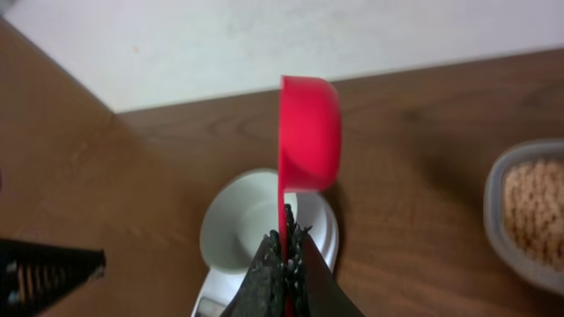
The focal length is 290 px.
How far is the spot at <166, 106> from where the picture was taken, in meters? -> Approx. 0.783 m
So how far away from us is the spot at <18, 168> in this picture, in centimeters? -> Approx. 74.9 cm
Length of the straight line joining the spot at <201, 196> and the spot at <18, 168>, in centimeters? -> Approx. 61.6 cm
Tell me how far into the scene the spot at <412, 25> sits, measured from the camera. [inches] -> Approx. 15.8 in
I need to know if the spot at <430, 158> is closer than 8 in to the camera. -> Nope
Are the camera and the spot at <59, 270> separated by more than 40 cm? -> Nope
